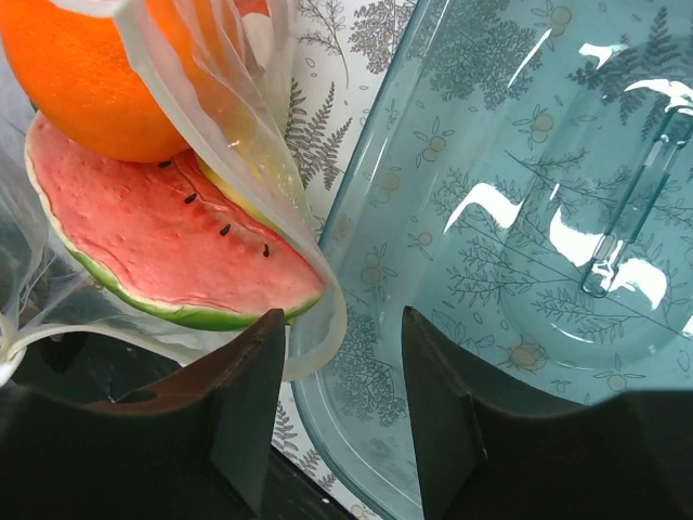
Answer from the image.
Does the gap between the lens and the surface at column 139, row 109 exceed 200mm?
No

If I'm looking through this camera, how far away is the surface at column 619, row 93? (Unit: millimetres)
228mm

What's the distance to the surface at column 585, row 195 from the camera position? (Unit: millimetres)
234mm

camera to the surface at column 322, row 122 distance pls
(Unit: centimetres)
28.4cm

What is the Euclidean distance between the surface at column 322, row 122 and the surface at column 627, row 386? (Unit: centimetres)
24.0cm

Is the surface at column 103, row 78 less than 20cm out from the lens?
Yes

